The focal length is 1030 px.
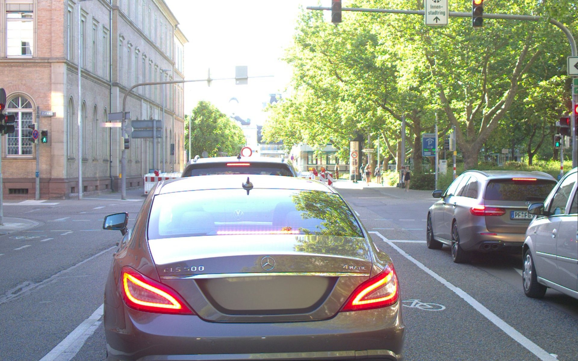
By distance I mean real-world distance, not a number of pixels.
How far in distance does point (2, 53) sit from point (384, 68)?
92.3ft

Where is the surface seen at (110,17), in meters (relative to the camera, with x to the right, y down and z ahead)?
(-9.17, -8.26, 53.69)

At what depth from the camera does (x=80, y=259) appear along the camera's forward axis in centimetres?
1704

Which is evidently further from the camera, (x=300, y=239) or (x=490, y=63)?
(x=490, y=63)

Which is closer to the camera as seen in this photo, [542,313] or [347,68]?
[542,313]

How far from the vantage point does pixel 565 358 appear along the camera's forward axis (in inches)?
327

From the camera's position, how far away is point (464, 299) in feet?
38.9

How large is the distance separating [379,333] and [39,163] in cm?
4029

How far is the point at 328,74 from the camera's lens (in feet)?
235

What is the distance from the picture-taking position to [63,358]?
823cm

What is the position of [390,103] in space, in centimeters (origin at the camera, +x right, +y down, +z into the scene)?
(692, -487, 6925)

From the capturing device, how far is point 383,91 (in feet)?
229

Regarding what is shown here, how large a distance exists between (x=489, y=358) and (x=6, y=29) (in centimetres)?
3932

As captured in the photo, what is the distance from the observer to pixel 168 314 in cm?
570

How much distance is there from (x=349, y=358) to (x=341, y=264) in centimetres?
52

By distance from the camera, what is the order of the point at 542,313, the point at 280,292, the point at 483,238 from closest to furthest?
the point at 280,292 → the point at 542,313 → the point at 483,238

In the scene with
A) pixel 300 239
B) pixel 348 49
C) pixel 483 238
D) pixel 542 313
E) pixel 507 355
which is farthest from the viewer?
pixel 348 49

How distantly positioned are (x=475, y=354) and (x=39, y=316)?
4589mm

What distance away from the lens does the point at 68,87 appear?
145 ft

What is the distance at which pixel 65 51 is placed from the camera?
145 ft

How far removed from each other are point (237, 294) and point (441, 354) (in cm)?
323

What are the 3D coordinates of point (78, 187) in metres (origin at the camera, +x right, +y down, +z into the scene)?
(-9.06, 0.46, 44.86)

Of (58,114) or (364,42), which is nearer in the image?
(58,114)
